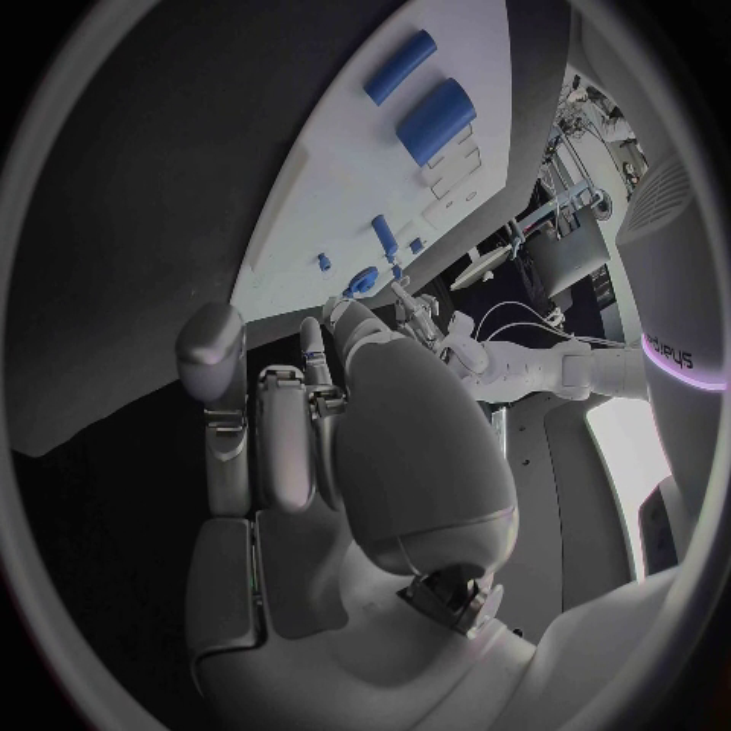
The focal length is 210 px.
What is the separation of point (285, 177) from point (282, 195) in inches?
0.44

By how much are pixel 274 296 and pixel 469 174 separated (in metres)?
0.282

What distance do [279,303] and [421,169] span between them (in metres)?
0.234

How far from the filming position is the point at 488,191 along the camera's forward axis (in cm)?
27.2

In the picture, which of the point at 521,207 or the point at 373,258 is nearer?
the point at 373,258

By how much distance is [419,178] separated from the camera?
0.633 ft

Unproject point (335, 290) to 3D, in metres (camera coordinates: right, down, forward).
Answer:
(-0.046, -0.109, 0.365)

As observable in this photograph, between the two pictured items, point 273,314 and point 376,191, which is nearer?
point 376,191

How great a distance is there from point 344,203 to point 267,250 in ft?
0.253

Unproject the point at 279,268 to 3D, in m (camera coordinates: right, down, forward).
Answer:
(-0.083, -0.078, 0.191)

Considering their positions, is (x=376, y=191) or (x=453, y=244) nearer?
(x=376, y=191)

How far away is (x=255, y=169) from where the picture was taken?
0.354ft

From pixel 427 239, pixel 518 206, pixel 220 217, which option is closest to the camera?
pixel 220 217

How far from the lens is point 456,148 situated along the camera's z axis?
0.147 m

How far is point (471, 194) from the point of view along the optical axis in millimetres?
259

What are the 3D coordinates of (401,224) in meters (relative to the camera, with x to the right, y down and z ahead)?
(0.058, -0.162, 0.268)

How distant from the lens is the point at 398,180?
178 millimetres

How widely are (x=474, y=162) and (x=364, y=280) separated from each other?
0.243m

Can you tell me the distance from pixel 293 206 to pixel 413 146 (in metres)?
0.099

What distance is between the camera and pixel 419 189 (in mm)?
212

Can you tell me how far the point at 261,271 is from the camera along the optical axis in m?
0.175

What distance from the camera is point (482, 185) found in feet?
0.806

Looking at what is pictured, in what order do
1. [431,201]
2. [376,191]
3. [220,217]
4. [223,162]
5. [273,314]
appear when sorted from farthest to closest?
[273,314] → [431,201] → [376,191] → [220,217] → [223,162]
